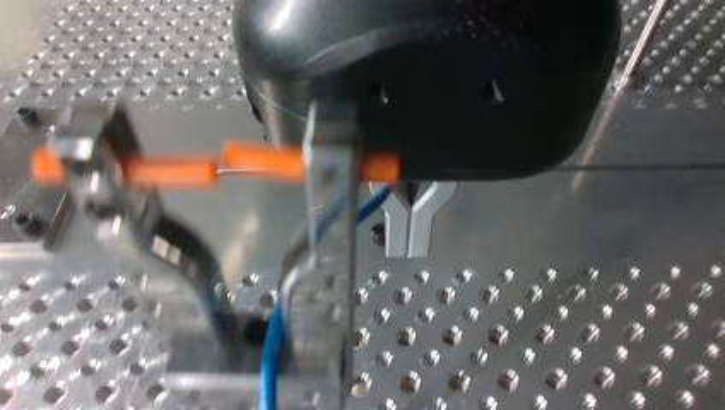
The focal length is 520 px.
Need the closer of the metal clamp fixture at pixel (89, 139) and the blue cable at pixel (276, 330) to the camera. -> The metal clamp fixture is closer to the camera.
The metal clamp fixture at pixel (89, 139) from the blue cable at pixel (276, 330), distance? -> I'd say 4.3 cm.
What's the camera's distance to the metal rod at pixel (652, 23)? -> I'd say 31.0 cm.
